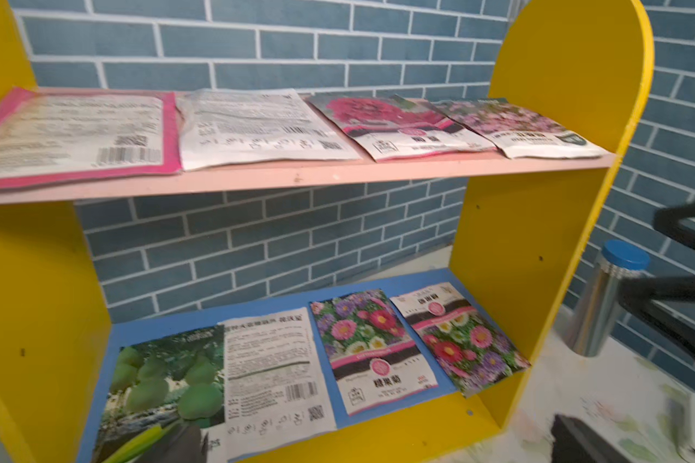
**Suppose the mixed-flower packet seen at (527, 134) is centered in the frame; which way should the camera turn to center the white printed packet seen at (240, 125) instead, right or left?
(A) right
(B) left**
B

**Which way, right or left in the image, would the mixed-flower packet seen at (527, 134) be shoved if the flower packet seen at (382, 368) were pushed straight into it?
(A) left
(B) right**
B

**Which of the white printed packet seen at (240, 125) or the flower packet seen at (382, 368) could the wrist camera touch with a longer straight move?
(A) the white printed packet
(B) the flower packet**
B

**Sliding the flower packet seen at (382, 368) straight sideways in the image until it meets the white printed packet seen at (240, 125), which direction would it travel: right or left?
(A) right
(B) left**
B

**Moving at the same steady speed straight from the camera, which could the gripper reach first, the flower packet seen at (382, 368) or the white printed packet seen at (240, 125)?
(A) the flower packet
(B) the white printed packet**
B

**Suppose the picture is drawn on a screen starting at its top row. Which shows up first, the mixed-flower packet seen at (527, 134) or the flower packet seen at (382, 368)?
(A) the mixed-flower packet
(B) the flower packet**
A

